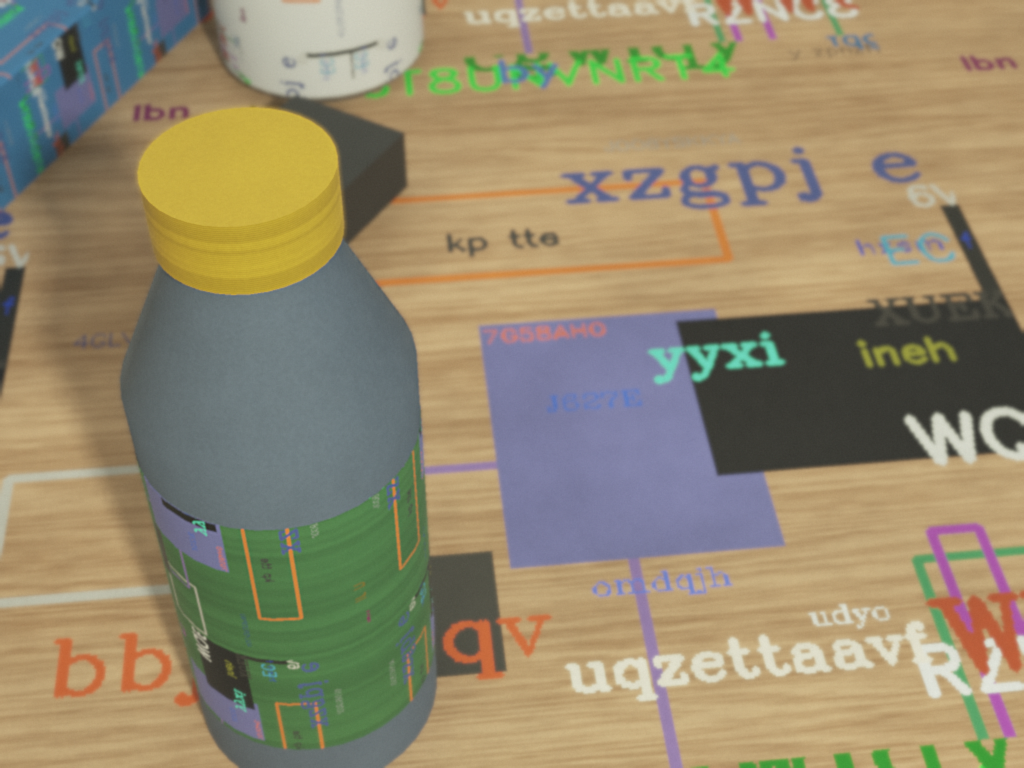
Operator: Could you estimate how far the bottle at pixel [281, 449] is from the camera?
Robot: 23.8 cm
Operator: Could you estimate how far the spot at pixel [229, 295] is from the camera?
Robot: 22.9 cm
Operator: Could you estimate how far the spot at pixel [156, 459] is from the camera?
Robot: 24.6 cm
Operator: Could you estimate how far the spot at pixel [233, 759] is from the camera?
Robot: 31.0 cm
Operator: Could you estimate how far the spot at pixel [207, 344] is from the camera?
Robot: 23.2 cm
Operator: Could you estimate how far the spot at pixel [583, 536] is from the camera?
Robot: 35.4 cm
